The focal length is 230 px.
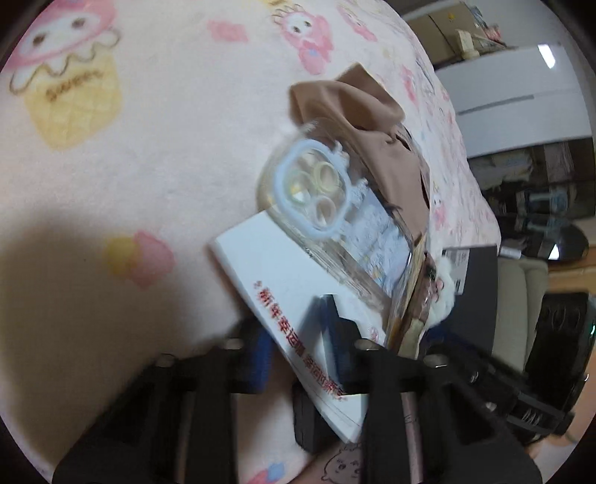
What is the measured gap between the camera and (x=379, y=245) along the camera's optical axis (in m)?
0.156

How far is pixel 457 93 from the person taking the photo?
1100 mm

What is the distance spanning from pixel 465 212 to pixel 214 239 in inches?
27.54

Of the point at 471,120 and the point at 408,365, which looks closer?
the point at 408,365

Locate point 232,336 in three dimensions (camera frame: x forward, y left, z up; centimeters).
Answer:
(9.2, 2.8, -4.0)

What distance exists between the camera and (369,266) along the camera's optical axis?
15.2 centimetres

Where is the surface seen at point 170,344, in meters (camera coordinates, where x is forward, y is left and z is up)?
(0.074, 0.050, -0.039)

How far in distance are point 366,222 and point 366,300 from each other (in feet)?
0.185

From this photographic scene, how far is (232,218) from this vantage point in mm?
97

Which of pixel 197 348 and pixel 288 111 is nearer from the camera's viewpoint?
pixel 197 348

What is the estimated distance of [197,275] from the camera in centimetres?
8.4

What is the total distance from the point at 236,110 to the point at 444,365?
14.1cm

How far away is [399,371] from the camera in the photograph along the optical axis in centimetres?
6.5

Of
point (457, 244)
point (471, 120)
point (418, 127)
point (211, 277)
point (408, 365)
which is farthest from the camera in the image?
point (471, 120)

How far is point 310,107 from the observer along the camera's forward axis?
0.402ft

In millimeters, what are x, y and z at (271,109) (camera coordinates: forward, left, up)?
(111, 14, 75)

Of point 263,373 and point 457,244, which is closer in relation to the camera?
point 263,373

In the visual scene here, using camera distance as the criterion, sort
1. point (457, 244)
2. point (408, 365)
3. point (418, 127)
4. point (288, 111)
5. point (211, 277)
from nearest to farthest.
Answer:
point (408, 365)
point (211, 277)
point (288, 111)
point (418, 127)
point (457, 244)

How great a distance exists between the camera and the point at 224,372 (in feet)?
0.208

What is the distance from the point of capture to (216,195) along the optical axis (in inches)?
3.61

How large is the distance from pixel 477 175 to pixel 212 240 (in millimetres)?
2111

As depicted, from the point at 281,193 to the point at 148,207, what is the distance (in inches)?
2.51

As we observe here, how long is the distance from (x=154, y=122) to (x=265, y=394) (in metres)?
0.141
